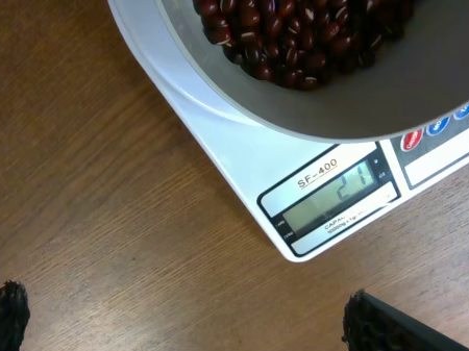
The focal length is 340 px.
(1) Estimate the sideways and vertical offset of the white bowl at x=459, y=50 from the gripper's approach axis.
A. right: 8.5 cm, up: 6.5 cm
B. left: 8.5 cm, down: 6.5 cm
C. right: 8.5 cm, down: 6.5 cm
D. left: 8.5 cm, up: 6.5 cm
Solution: A
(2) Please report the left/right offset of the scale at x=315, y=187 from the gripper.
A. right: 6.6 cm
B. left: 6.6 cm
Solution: A
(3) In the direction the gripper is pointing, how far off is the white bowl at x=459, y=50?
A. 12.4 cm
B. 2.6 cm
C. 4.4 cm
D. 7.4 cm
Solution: C
